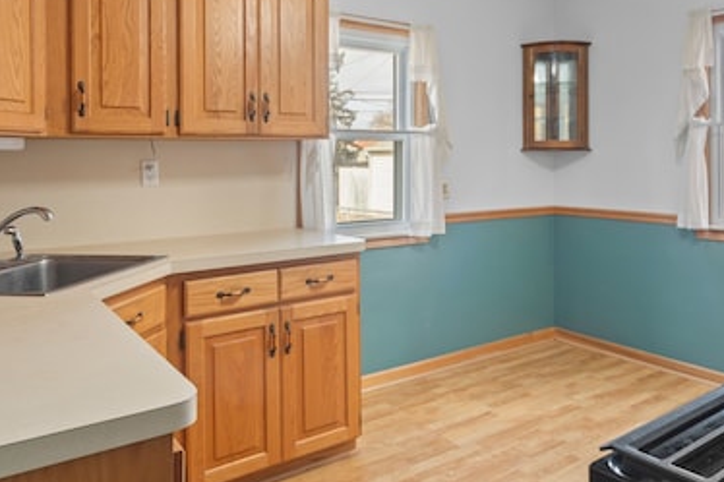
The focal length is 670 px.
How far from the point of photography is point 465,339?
167 inches

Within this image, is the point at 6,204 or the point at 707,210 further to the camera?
the point at 707,210

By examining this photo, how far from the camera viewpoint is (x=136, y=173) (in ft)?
9.71

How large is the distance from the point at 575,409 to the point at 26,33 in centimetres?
293

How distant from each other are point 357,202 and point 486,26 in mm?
1461

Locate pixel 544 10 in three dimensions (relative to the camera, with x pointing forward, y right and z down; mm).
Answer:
(4492, 1254, -1574)

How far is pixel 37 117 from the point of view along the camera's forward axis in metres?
2.41

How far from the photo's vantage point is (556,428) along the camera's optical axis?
3151 millimetres

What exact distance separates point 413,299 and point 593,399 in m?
1.15

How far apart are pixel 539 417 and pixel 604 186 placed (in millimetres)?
1741

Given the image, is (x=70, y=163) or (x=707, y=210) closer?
(x=70, y=163)

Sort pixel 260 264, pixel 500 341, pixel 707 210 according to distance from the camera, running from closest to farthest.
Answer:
pixel 260 264
pixel 707 210
pixel 500 341

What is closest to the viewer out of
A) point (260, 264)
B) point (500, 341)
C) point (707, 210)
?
point (260, 264)

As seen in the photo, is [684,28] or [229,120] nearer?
[229,120]

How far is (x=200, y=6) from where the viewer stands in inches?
106

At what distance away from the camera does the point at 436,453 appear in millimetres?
2911

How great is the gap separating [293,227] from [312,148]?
1.33ft

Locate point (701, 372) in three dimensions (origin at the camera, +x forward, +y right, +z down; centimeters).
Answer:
(381, 198, 77)

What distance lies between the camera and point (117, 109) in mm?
2577

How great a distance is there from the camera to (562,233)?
4596 millimetres

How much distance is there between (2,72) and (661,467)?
7.48 feet

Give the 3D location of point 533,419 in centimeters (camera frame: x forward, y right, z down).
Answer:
(328, 85, 88)

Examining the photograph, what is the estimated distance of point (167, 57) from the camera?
8.69ft
